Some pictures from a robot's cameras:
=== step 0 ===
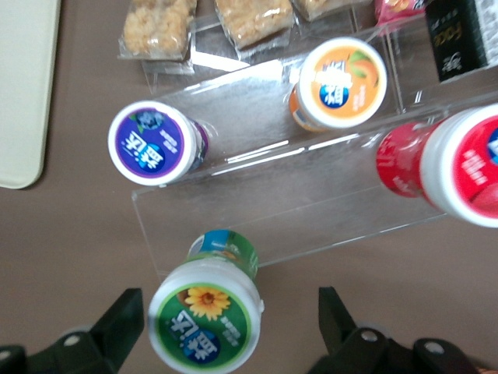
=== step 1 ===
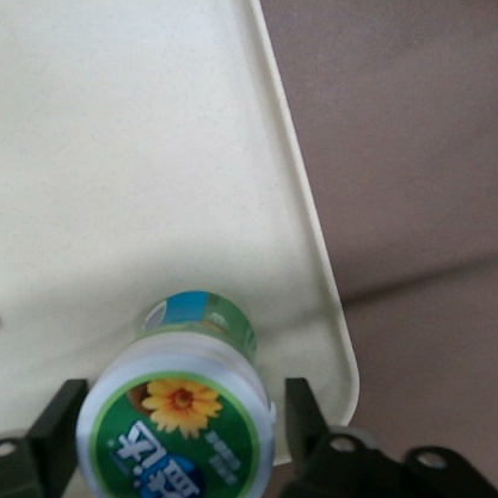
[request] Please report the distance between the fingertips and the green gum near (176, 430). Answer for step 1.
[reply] 35 millimeters
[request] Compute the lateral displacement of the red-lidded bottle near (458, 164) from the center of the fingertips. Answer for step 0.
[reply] right 99 millimeters
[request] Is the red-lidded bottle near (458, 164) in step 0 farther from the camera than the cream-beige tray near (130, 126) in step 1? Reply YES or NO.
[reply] NO
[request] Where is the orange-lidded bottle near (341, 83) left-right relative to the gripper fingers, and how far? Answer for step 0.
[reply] right 65 millimeters
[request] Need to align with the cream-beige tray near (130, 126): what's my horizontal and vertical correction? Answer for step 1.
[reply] left 28 millimeters / up 94 millimeters
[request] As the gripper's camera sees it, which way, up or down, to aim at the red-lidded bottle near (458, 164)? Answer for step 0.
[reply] up
